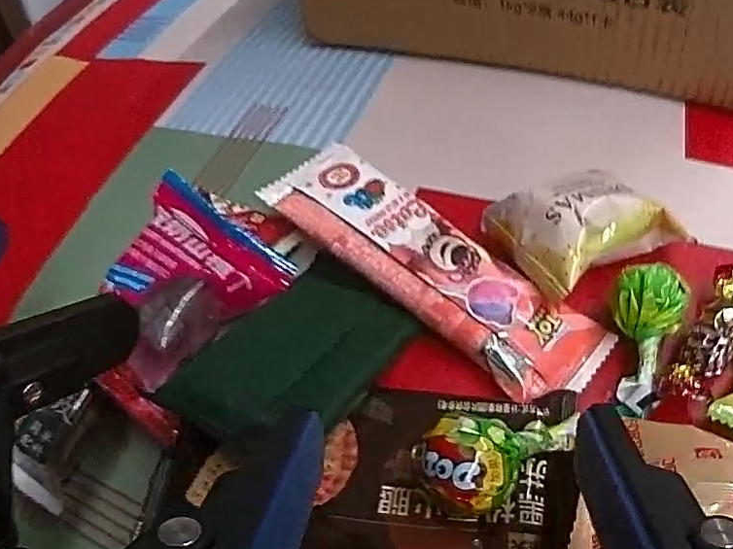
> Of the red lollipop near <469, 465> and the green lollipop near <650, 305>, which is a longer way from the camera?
The green lollipop is farther.
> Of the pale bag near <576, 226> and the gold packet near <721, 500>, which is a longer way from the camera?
The pale bag is farther.
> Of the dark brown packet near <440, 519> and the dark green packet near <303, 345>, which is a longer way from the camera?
The dark green packet is farther.
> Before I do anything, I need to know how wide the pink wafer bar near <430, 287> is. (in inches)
About 1.2in across.
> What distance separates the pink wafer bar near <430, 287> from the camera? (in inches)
Close to 7.3in.
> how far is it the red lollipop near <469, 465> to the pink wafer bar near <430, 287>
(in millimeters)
roughly 70mm
